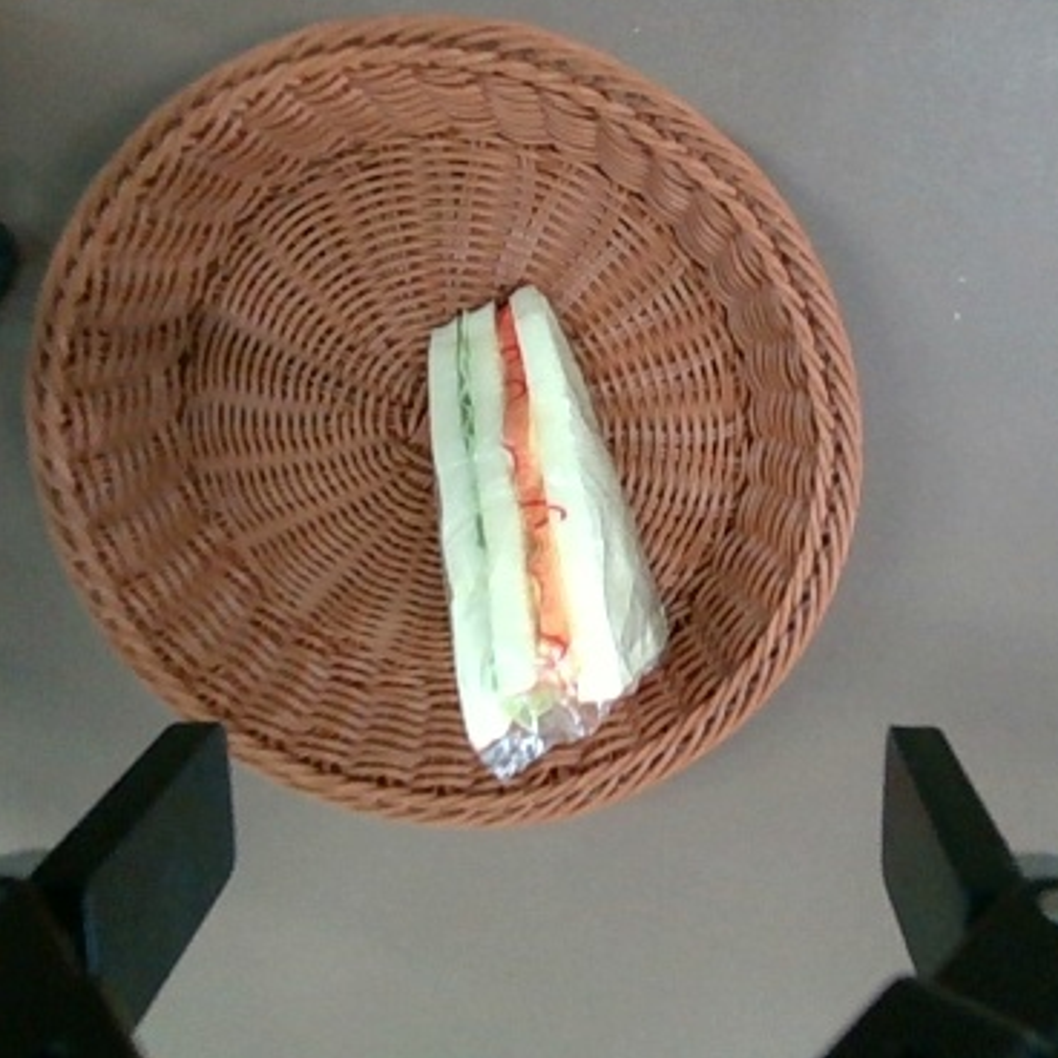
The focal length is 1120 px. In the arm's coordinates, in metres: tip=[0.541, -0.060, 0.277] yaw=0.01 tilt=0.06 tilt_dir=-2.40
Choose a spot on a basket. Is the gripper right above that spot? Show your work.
Basket: at (369, 176)
Going straight down, the gripper lands at: (645, 383)
Offset right in the picture ≈ -0.099 m
Offset up in the picture ≈ 0.077 m
Picture right, in the arm's axes = (cos(yaw), sin(yaw)) = (cos(0.01), sin(0.01)) = (1.000, 0.010)
Picture up, in the arm's axes = (-sin(yaw), cos(yaw)) = (-0.010, 1.000)
Move = offset right × picture right + offset up × picture up = -0.099 × (1.000, 0.010) + 0.077 × (-0.010, 1.000) = (-0.100, 0.076) m
Target = tip + move = (0.541, -0.060) + (-0.100, 0.076) = (0.441, 0.016) m
Length of the move = √((-0.100)² + 0.076²) = 0.126 m
Lined up (within 0.02 m)? 0.126 ≥ 0.02, so no
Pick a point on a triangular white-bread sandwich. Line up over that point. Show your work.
Triangular white-bread sandwich: at (556, 608)
Going straight down, the gripper lands at: (645, 383)
Offset right in the picture ≈ -0.023 m
Offset up in the picture ≈ -0.050 m
Picture right, in the arm's axes = (cos(yaw), sin(yaw)) = (cos(0.01), sin(0.01)) = (1.000, 0.010)
Picture up, in the arm's axes = (-sin(yaw), cos(yaw)) = (-0.010, 1.000)
Move = offset right × picture right + offset up × picture up = -0.023 × (1.000, 0.010) + (-0.050) × (-0.010, 1.000) = (-0.022, -0.050) m
Target = tip + move = (0.541, -0.060) + (-0.022, -0.050) = (0.519, -0.110) m
Length of the move = √((-0.022)² + (-0.050)²) = 0.055 m
Lined up to begin with (within 0.02 m)? 0.055 ≥ 0.02, so no
